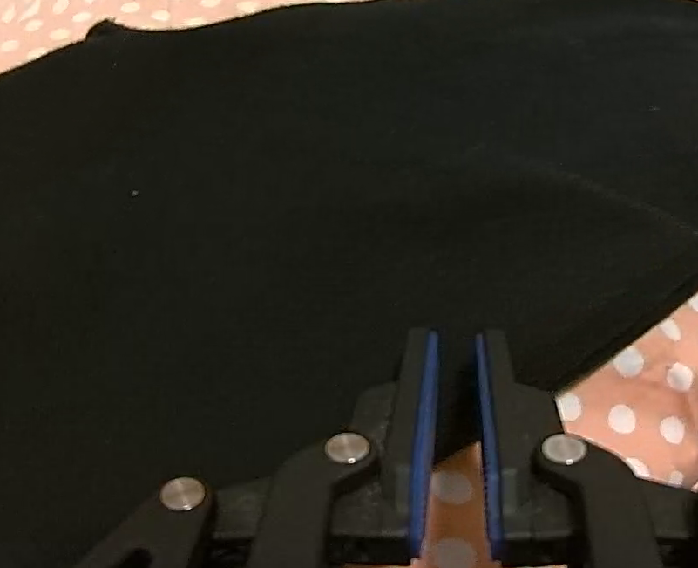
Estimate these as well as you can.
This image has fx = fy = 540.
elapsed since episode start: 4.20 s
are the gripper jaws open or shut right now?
slightly open, nothing between the tips
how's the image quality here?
a bit soft and grainy, dark areas lack detail
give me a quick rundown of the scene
A large piece of black fabric is spread over a pinkish-orange surface with white polka dots. A black two-jaw gripper with blue inner pads reaches in from the bottom edge, over the near edge of the fabric.
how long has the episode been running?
It's been running for 4.20 s.
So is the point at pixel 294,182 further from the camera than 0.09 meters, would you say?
yes
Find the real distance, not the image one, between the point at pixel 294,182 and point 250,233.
0.020 meters
